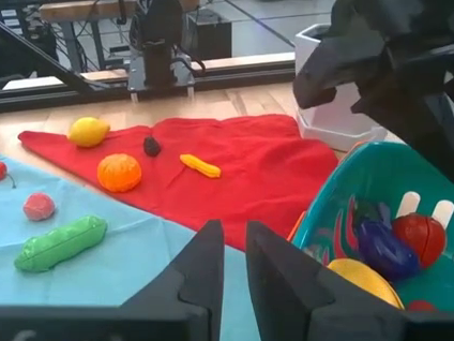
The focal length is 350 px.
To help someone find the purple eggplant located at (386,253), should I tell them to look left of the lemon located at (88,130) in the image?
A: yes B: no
B

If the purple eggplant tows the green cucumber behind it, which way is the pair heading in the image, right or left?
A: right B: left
A

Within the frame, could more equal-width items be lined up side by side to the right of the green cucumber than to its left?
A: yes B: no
A

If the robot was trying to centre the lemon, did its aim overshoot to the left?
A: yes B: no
B

